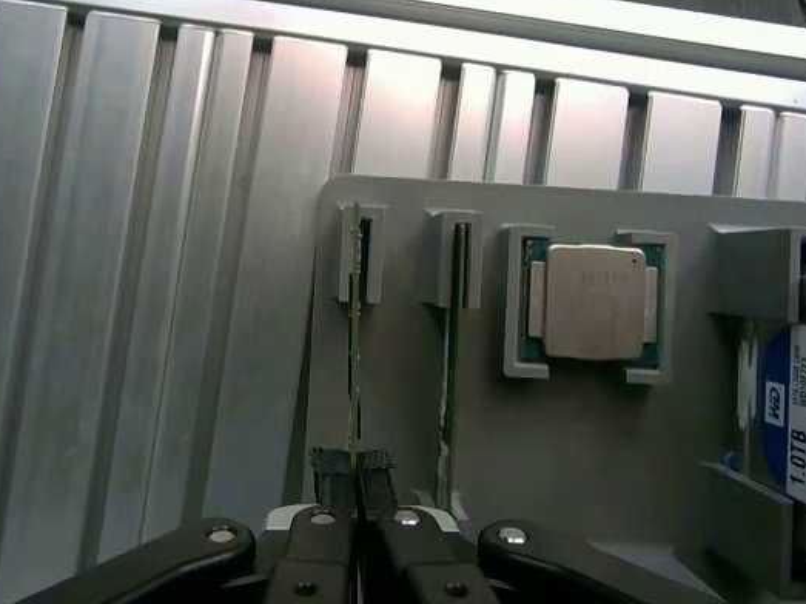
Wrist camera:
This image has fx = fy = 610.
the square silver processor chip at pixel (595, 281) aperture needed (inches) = 1.5
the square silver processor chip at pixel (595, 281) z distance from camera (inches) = 8.9
